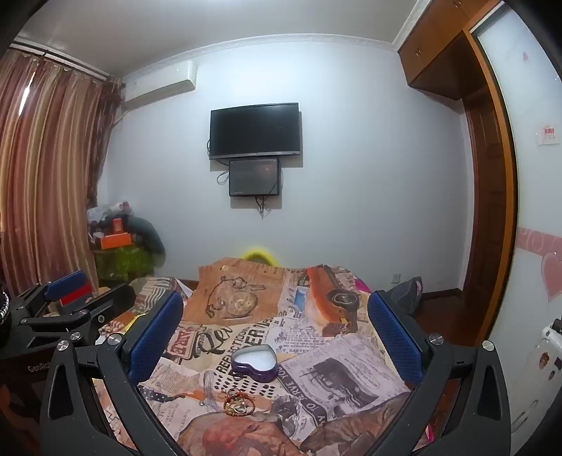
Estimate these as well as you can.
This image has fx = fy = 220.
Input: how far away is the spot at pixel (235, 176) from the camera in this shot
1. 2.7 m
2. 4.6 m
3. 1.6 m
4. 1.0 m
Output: 3
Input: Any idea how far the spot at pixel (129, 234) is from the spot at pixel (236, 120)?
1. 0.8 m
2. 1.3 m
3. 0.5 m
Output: 2
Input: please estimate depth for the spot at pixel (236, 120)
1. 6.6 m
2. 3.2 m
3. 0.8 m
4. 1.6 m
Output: 4
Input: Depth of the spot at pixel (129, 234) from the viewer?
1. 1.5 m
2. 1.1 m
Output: 1
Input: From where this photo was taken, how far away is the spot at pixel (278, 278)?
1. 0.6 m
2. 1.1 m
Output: 2
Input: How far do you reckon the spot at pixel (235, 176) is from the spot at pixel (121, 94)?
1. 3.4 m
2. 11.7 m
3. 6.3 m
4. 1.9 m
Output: 4
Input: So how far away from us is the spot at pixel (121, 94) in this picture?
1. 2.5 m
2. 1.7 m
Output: 2
